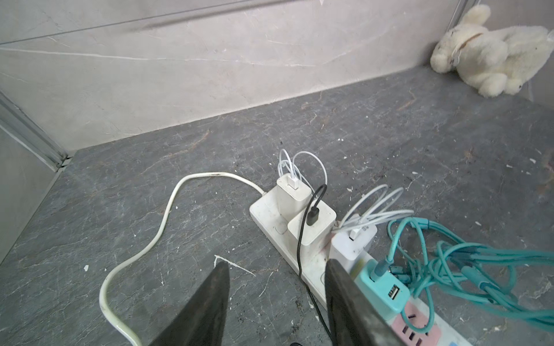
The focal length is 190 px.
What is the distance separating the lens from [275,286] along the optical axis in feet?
0.84

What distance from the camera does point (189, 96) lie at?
1.718 feet

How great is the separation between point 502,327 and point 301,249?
22.8cm

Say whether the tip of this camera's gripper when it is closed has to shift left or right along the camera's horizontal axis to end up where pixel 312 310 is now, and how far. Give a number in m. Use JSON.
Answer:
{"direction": "right", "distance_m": 0.044}

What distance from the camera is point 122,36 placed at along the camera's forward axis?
1.353ft

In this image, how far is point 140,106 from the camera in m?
0.51

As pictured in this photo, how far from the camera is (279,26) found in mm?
478

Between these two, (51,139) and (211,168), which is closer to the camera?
(211,168)

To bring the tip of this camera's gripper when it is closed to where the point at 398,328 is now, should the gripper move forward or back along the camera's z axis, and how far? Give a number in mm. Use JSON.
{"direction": "forward", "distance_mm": 98}

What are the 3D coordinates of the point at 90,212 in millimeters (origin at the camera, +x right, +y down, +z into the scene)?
(-354, 87, 365)

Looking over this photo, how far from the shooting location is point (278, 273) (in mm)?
266

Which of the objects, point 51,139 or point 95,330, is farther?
point 51,139

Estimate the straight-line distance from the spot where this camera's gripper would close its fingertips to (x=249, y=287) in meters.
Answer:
0.20

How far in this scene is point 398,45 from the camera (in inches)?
23.40

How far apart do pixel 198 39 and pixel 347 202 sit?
465mm

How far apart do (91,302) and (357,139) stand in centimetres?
51.3

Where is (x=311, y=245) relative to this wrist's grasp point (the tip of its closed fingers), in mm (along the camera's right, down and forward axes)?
(37, 31, 113)

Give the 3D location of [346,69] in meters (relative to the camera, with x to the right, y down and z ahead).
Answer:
(0.215, -0.274, 0.597)

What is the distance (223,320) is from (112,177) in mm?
477

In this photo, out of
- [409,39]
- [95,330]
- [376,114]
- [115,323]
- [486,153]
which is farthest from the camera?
[409,39]

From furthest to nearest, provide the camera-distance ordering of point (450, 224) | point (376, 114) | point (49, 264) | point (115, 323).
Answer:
1. point (376, 114)
2. point (49, 264)
3. point (450, 224)
4. point (115, 323)

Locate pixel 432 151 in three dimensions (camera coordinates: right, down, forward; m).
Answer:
(0.306, -0.023, 0.382)

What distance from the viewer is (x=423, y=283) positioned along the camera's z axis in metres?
0.19

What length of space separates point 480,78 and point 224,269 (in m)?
0.72

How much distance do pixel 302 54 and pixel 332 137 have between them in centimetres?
25.4

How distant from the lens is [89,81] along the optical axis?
44.5 centimetres

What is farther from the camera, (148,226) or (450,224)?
(148,226)
